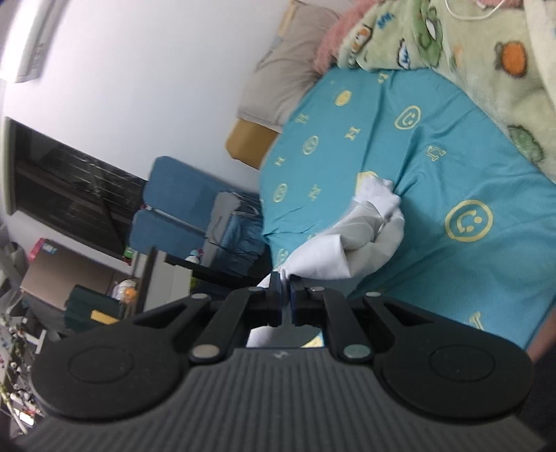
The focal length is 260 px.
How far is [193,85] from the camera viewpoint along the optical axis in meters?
1.22

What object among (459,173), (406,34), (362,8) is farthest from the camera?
(362,8)

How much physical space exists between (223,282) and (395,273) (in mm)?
856

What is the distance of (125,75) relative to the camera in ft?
3.60

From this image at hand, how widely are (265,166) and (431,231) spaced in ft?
3.03

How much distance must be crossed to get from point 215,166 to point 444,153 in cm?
133.5

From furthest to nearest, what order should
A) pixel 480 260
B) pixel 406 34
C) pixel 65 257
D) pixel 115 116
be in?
1. pixel 65 257
2. pixel 115 116
3. pixel 406 34
4. pixel 480 260

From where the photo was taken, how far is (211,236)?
140.5cm

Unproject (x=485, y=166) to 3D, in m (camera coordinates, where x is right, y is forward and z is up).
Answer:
(0.330, 0.318, 0.080)

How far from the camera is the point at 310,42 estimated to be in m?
0.98

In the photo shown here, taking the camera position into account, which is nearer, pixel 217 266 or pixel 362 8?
pixel 362 8

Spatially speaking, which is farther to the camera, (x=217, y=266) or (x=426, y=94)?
(x=217, y=266)

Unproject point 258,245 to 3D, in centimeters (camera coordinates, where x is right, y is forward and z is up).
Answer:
(-12.4, 134.6, -15.6)

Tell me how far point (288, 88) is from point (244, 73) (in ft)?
1.07

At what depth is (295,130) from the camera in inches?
40.25

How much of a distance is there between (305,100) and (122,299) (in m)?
1.24

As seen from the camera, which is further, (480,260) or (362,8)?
(362,8)

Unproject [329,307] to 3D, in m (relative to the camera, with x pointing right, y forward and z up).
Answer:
(0.016, 0.082, -0.031)

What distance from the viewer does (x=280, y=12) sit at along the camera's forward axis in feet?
3.41

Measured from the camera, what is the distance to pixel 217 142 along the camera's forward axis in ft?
4.68

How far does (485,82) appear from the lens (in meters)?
0.25

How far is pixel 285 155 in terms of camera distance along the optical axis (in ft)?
3.42

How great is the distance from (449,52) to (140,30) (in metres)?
1.43
